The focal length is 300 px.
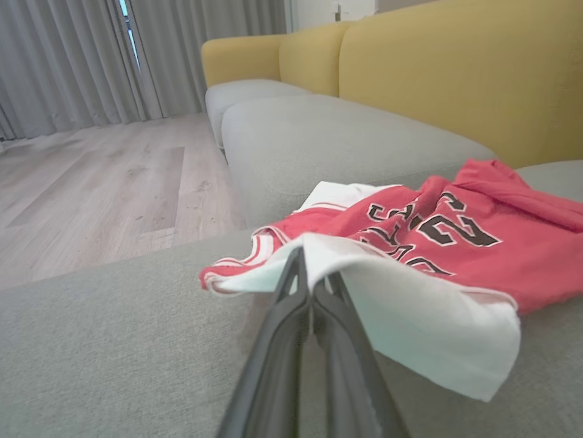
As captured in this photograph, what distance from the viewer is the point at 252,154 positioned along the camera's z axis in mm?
762

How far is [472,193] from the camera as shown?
0.336m

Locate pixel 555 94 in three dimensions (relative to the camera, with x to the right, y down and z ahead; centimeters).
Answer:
(54.6, -25.9, 57.4)

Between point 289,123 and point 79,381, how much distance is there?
806mm

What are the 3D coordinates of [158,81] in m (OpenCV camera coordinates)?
(-1.324, -1.372, 3.081)

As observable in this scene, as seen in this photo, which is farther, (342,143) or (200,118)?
(200,118)

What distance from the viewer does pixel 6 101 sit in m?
2.763

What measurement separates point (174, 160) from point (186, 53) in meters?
1.764

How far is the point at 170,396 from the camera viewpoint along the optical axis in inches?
7.16

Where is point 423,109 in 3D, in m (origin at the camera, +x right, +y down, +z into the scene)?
(0.426, -0.352, 0.942)

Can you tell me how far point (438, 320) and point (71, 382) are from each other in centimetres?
23.7

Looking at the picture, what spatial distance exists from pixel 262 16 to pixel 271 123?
2776mm

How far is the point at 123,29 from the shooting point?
282.1 cm

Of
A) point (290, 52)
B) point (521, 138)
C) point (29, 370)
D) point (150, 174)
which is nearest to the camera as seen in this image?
point (29, 370)

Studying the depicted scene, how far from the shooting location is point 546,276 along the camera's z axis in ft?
0.693

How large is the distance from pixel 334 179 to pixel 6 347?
0.489 m

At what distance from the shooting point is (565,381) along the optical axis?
0.522 ft

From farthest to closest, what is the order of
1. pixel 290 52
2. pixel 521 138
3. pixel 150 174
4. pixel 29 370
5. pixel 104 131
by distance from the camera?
pixel 104 131, pixel 290 52, pixel 150 174, pixel 521 138, pixel 29 370

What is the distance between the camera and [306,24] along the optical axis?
2.572 metres

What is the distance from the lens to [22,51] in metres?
2.680

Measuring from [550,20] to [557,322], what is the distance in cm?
68.4

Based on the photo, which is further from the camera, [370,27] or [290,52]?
[290,52]

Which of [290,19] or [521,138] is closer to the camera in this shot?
[521,138]
